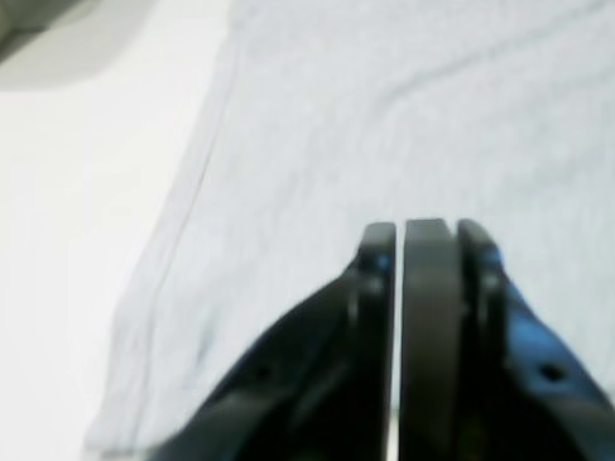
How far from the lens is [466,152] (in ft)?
1.174

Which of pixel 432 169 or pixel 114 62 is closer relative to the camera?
pixel 432 169

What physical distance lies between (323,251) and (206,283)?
0.182ft

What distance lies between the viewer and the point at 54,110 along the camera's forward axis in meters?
0.469

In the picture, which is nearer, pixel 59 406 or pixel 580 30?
pixel 59 406

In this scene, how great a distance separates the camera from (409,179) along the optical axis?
350 mm

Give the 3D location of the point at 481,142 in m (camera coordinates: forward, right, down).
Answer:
(0.361, 0.093, -0.047)

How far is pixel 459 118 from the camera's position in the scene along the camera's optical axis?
0.382m

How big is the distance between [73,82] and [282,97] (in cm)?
14.8

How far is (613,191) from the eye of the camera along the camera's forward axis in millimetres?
317

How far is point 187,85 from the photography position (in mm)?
461

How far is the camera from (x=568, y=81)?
1.265 feet

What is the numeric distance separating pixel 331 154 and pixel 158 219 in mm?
95

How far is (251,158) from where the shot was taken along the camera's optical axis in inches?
15.40

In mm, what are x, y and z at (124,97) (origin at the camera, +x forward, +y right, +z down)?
(465, -110, -81)

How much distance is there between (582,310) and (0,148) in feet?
1.147

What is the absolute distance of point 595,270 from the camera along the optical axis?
283 millimetres

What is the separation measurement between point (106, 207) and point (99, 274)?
0.050m

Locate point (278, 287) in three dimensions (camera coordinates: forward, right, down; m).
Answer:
(0.316, -0.012, 0.026)

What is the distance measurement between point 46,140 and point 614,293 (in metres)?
0.336
